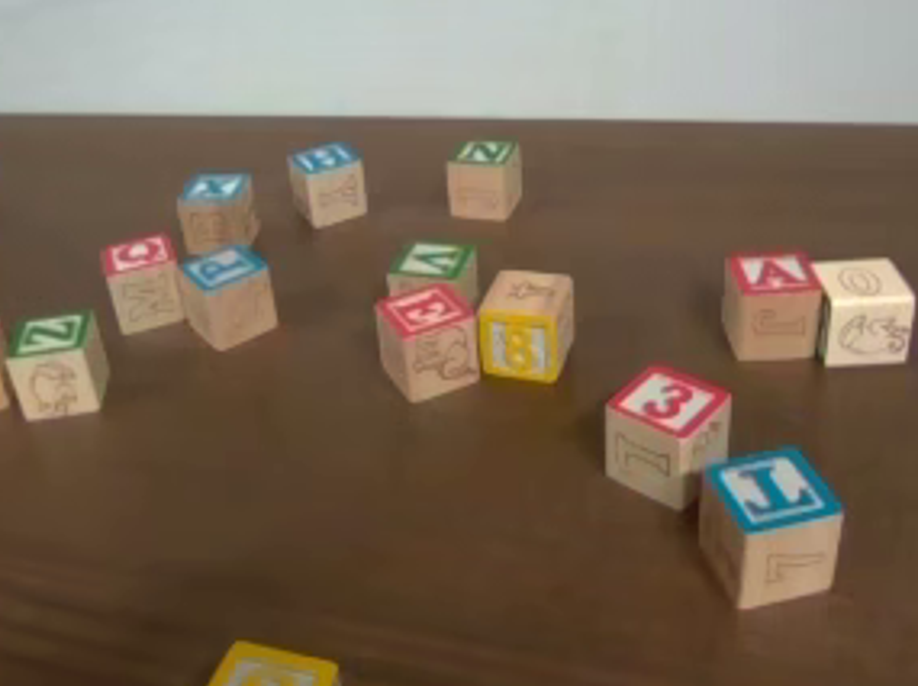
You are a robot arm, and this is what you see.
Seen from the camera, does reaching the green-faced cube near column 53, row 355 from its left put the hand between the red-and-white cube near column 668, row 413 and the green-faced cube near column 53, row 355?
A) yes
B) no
B) no
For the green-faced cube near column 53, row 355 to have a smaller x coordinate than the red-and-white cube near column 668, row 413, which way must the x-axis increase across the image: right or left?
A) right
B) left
A) right
